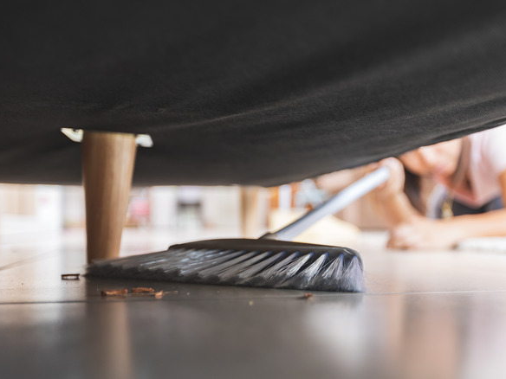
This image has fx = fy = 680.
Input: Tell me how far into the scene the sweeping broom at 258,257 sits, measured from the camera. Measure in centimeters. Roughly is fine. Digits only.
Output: 68
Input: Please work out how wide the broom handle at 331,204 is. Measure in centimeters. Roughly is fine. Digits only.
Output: 2
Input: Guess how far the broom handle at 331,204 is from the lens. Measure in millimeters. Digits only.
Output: 991
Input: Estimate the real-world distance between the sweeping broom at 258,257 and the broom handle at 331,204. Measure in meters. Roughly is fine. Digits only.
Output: 0.32
